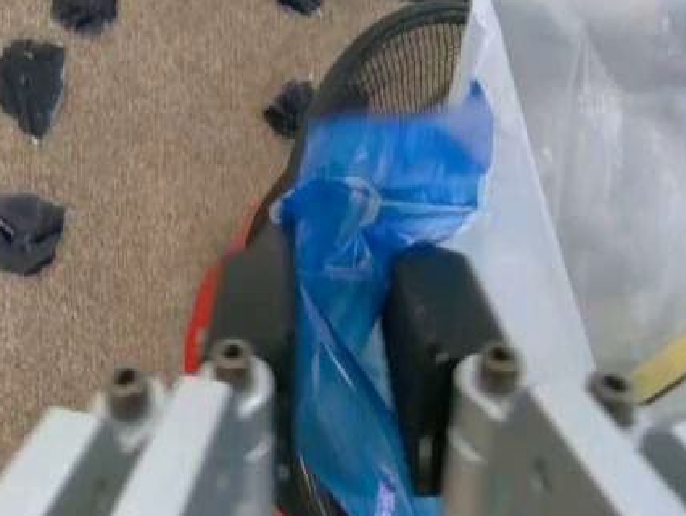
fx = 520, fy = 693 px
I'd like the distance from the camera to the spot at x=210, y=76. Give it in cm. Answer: about 47.0cm
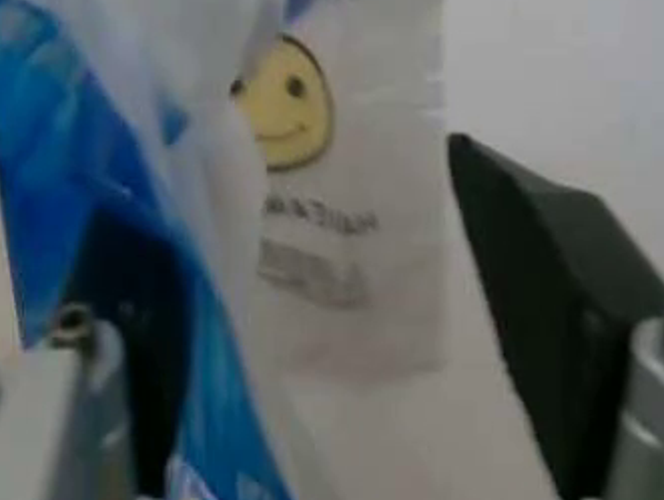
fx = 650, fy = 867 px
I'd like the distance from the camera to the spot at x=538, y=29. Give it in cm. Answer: about 46.5cm
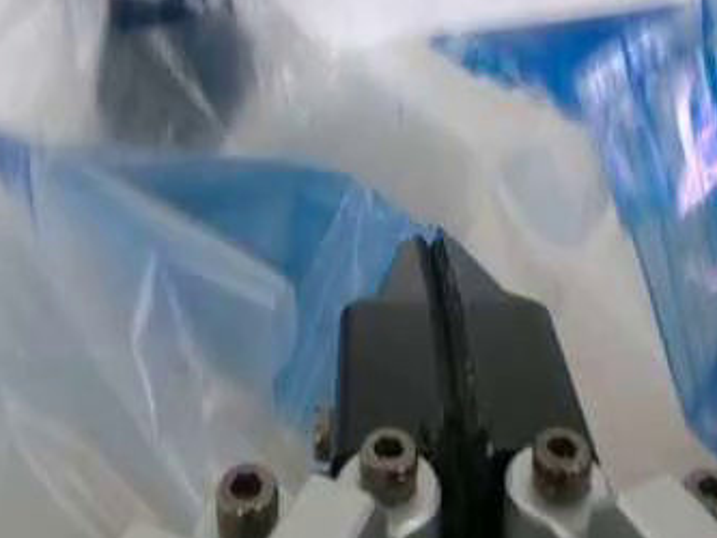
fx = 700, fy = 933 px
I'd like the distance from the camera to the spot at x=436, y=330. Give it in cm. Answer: about 11.8cm
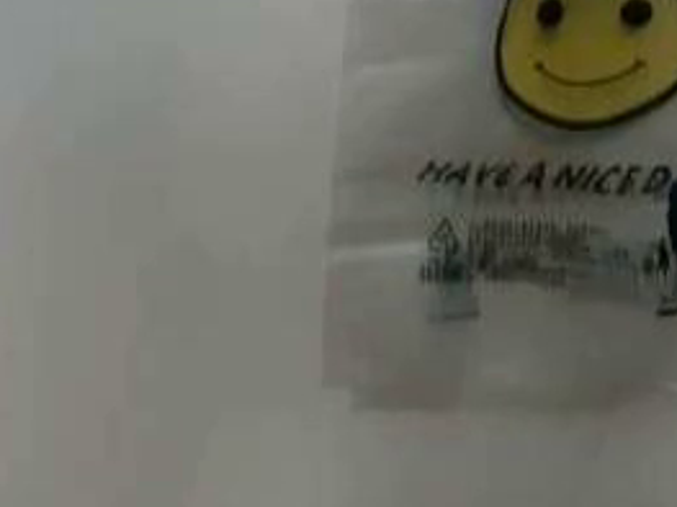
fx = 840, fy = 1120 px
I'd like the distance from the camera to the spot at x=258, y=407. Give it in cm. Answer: about 54.2cm
